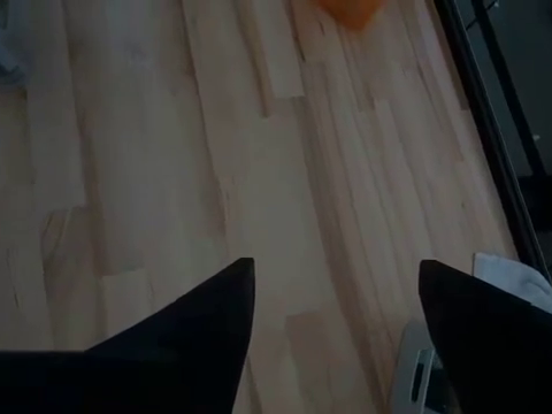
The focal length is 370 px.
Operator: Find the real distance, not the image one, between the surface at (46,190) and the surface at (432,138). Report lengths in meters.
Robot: Straight line: 0.487 meters.
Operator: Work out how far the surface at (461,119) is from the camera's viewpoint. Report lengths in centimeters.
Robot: 53.6 centimeters from the camera.
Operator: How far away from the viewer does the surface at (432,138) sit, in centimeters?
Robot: About 51.9 centimeters.
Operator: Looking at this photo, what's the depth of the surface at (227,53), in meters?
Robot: Its depth is about 0.494 meters.
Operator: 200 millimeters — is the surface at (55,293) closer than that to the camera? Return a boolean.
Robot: False
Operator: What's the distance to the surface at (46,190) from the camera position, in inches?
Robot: Roughly 16.5 inches from the viewpoint.
